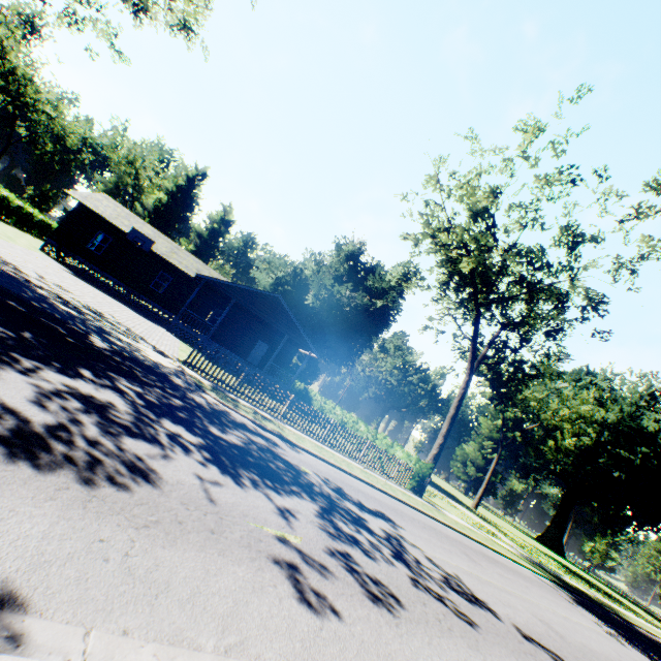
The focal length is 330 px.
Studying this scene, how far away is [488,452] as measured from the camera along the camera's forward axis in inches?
2714

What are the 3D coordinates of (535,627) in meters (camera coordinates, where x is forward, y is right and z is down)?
(8.02, 4.98, 7.21)

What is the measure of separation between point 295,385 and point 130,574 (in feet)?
115

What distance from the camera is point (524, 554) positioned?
24.2m

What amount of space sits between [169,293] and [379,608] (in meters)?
27.7

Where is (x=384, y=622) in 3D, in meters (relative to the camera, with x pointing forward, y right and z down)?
(4.28, 0.70, 3.78)

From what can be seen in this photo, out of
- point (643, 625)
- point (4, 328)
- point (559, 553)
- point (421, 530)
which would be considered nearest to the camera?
point (4, 328)

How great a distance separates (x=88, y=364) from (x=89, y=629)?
5.94 meters

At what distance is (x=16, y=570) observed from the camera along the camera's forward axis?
219cm

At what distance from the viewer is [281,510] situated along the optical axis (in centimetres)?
564

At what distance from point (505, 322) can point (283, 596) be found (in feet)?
90.6

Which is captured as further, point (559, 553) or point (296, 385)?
point (559, 553)

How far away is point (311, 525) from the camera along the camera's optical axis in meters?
5.82

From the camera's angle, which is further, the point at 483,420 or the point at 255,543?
the point at 483,420

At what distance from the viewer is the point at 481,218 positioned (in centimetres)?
2147

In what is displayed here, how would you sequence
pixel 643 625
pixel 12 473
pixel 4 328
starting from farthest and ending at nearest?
pixel 643 625
pixel 4 328
pixel 12 473

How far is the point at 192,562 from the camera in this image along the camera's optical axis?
10.6ft

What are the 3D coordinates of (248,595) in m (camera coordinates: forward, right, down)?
(3.26, -0.81, 2.62)

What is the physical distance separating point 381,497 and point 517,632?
18.9 ft

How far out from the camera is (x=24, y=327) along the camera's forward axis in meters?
6.58

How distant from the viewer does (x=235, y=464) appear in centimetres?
642

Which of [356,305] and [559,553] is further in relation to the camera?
[559,553]

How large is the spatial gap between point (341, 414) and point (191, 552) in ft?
81.7
